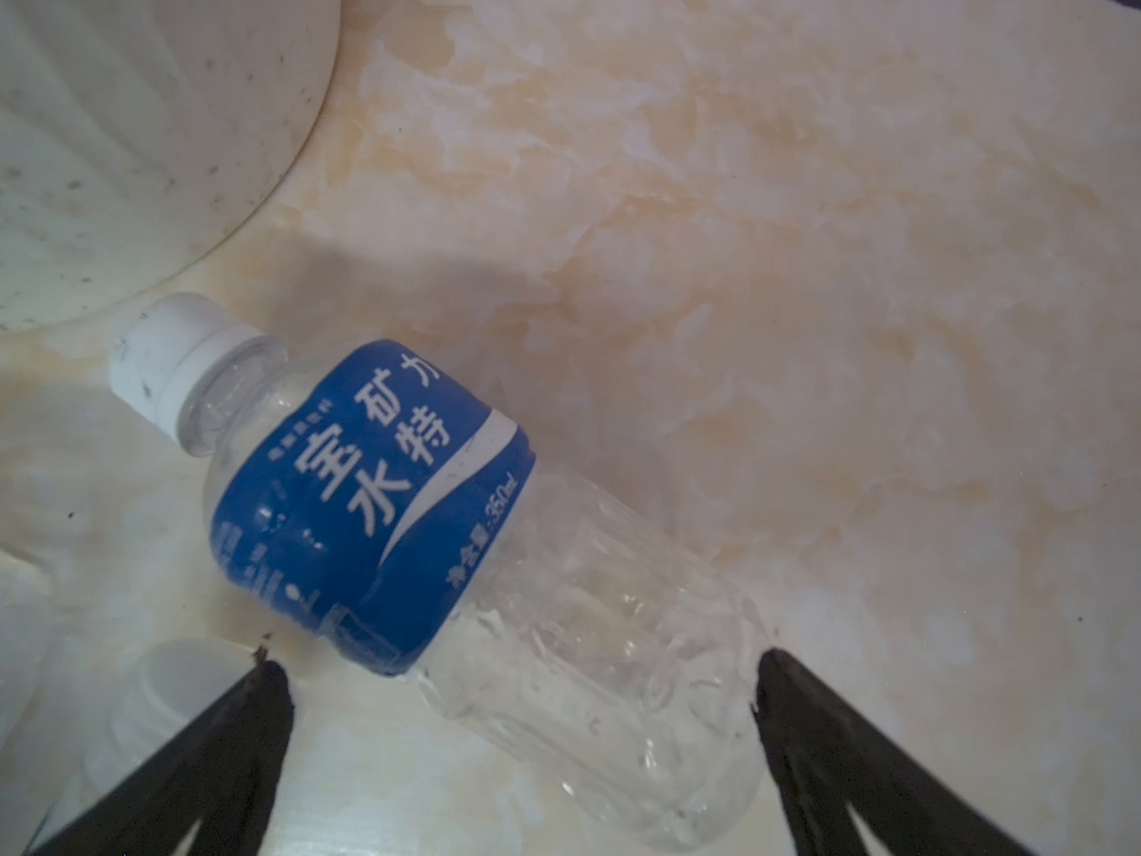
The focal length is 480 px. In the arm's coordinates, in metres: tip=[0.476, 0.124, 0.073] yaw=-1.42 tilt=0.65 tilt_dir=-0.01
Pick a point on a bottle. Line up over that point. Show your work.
Bottle: at (467, 566)
Where the gripper would land: (493, 611)
Gap right in the image ≈ -0.010 m
Gap up in the image ≈ 0.021 m
Image right, in the arm's axes = (cos(yaw), sin(yaw)) = (cos(-1.42), sin(-1.42)) = (0.150, -0.989)
Image up, in the arm's axes = (-sin(yaw), cos(yaw)) = (0.989, 0.150)
Move = gap right × image right + gap up × image up = -0.010 × (0.150, -0.989) + 0.021 × (0.989, 0.150) = (0.019, 0.013) m
Target = tip + move = (0.476, 0.124) + (0.019, 0.013) = (0.495, 0.137) m
Length of the move = √(0.019² + 0.013²) = 0.023 m
Lined up before moving (within 0.02 m)? 0.023 ≥ 0.02, so no
